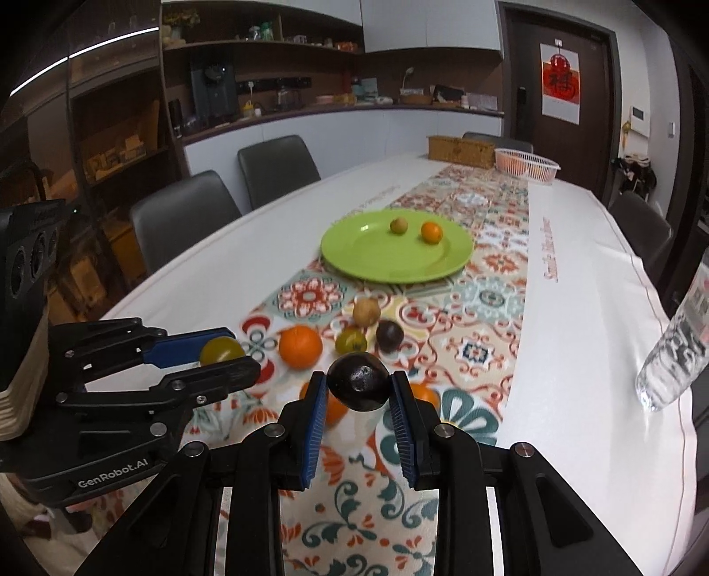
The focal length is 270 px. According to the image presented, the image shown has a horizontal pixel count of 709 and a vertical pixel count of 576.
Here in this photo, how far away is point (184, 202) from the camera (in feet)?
2.430

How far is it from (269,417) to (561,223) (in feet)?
2.143

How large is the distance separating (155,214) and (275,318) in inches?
29.58

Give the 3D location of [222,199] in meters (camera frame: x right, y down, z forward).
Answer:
(-0.481, -0.374, 0.829)

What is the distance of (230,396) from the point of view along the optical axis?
22.4cm

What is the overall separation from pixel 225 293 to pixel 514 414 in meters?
0.372

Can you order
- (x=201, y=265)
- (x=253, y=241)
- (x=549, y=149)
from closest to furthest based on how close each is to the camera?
(x=201, y=265)
(x=253, y=241)
(x=549, y=149)

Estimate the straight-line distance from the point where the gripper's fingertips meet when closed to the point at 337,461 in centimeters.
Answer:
9.3

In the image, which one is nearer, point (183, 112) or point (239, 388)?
point (239, 388)

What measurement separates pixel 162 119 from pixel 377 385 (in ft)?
4.085

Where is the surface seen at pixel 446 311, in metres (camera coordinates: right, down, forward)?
(0.096, 0.007, 0.289)

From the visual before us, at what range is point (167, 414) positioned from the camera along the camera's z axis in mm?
79

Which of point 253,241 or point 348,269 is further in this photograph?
point 253,241

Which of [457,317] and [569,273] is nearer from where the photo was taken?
[457,317]

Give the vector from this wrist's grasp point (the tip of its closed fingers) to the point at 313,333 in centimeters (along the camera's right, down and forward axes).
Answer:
(-4.1, -1.1, 11.1)

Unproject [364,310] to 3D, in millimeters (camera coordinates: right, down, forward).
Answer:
(5, 6, 266)

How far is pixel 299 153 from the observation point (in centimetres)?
111.7

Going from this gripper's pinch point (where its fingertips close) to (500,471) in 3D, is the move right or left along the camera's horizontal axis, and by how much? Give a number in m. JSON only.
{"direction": "right", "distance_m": 0.038}

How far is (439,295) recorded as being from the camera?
12.23 inches

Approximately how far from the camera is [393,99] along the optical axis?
180.1 cm

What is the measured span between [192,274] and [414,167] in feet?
2.487

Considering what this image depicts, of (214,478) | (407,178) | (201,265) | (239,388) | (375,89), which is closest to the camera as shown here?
(214,478)

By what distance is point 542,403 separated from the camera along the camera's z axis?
189mm

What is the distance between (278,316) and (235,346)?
0.172 meters

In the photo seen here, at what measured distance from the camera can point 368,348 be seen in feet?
0.849

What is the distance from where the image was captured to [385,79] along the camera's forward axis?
5.649ft

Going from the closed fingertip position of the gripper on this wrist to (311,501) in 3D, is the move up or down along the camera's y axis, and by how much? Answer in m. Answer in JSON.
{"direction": "down", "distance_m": 0.100}
